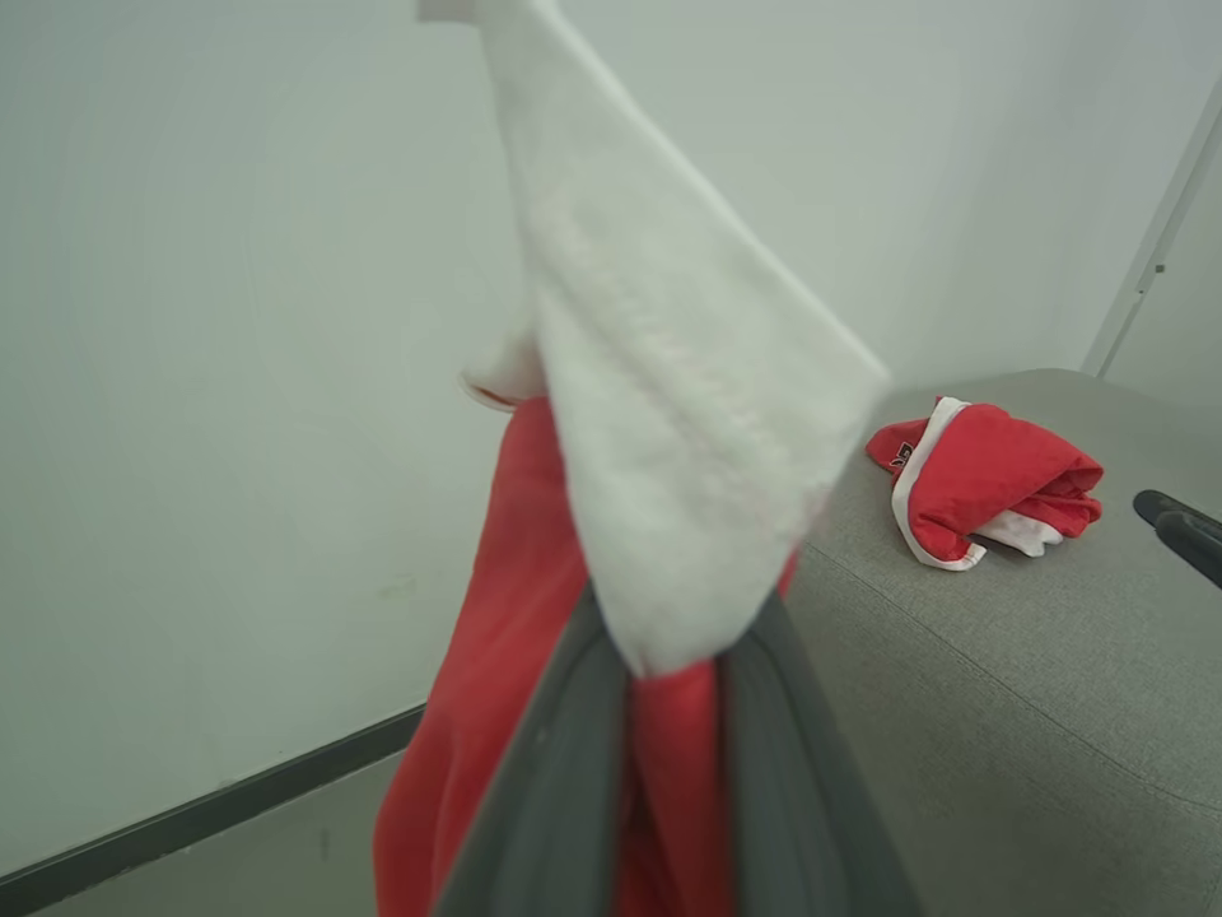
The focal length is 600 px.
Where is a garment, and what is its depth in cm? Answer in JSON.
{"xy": [993, 475], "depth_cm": 47.3}
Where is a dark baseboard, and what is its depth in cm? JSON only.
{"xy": [54, 880], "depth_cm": 42.7}
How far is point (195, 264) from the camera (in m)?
0.32
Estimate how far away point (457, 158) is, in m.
0.39
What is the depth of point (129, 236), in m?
0.30
